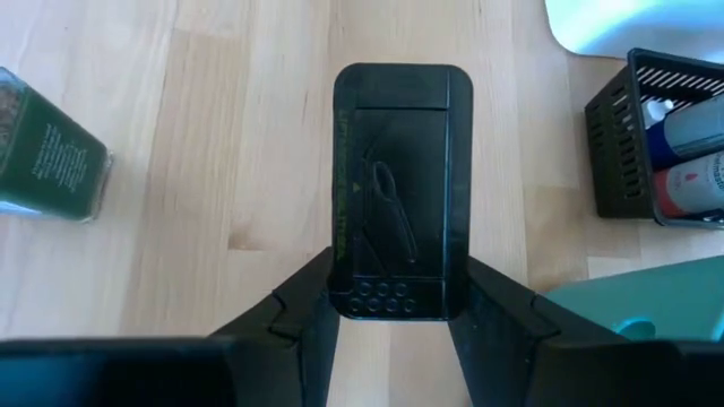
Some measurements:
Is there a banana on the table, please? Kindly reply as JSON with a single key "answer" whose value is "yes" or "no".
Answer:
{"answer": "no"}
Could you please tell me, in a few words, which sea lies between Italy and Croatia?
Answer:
The Adriatic Sea.
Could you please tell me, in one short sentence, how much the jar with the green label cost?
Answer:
I'm sorry, but the photo doesn't show what the jar cost.
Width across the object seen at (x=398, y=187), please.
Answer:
The breadth of the object seen at (x=398, y=187) is about 3.0 centimeters.
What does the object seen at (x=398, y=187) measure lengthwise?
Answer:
In the real world, the longest dimension of the object seen at (x=398, y=187) is about 5.6 centimeters.
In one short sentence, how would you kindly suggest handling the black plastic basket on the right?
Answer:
Please keep it level when lifting it, so that the things inside don't tip out.
